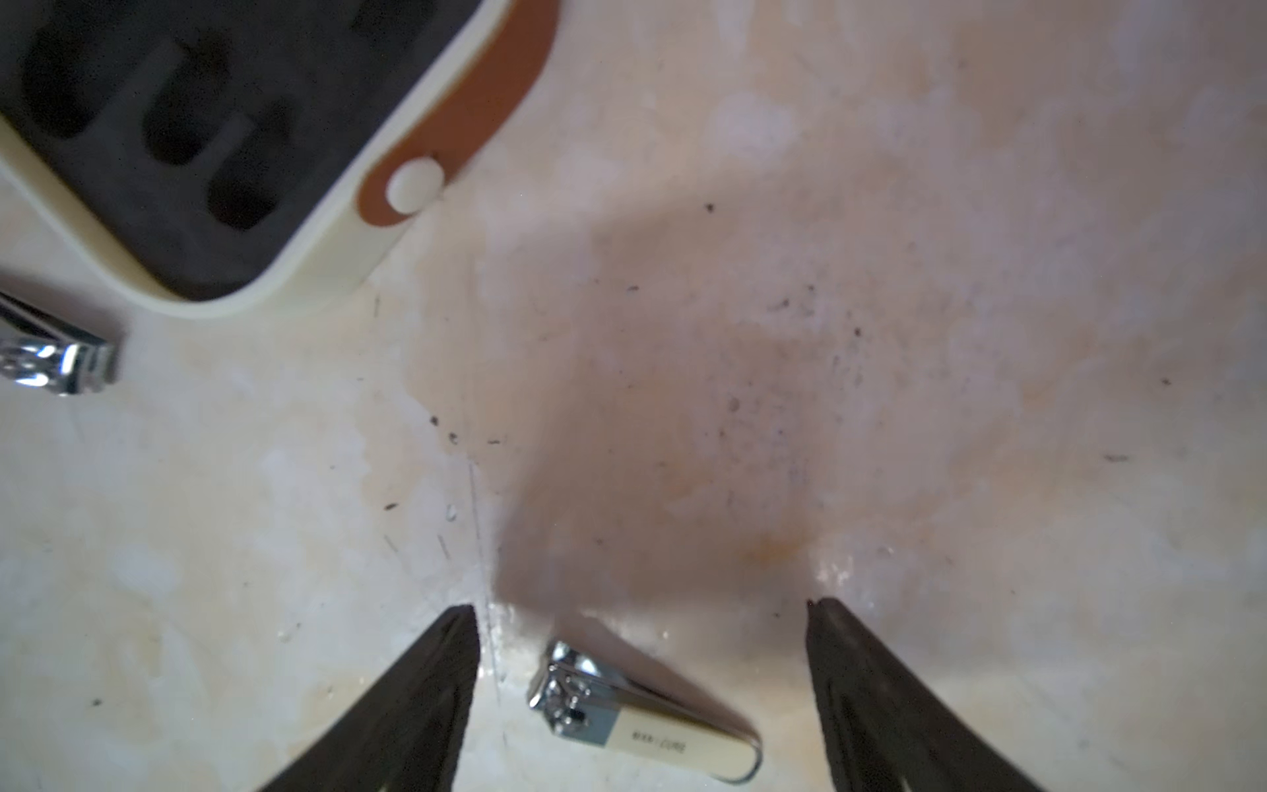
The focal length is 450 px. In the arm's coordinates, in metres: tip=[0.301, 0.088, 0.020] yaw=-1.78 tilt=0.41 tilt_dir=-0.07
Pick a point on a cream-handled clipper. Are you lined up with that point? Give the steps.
Cream-handled clipper: pixel (645, 713)
Going straight down, the gripper lands at: (637, 614)
Offset right in the picture ≈ 0.002 m
Offset up in the picture ≈ -0.019 m
Picture right, in the arm's axes = (cos(yaw), sin(yaw)) = (cos(-1.78), sin(-1.78)) = (-0.208, -0.978)
Picture up, in the arm's axes = (-sin(yaw), cos(yaw)) = (0.978, -0.208)
Move = offset right × picture right + offset up × picture up = 0.002 × (-0.208, -0.978) + (-0.019) × (0.978, -0.208) = (-0.019, 0.002) m
Goal = tip + move = (0.301, 0.088) + (-0.019, 0.002) = (0.282, 0.090) m
Length of the move = √((-0.019)² + 0.002²) = 0.019 m
Lined up (within 0.02 m)? 0.019 < 0.02, so yes
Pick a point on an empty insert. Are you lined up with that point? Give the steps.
Empty insert: pixel (171, 137)
Going straight down, the gripper lands at: (637, 614)
Offset right in the picture ≈ -0.089 m
Offset up in the picture ≈ 0.096 m
Picture right, in the arm's axes = (cos(yaw), sin(yaw)) = (cos(-1.78), sin(-1.78)) = (-0.208, -0.978)
Picture up, in the arm's axes = (-sin(yaw), cos(yaw)) = (0.978, -0.208)
Move = offset right × picture right + offset up × picture up = -0.089 × (-0.208, -0.978) + 0.096 × (0.978, -0.208) = (0.112, 0.067) m
Goal = tip + move = (0.301, 0.088) + (0.112, 0.067) = (0.413, 0.155) m
Length of the move = √(0.112² + 0.067²) = 0.131 m
Lined up (within 0.02 m)? 0.131 ≥ 0.02, so no
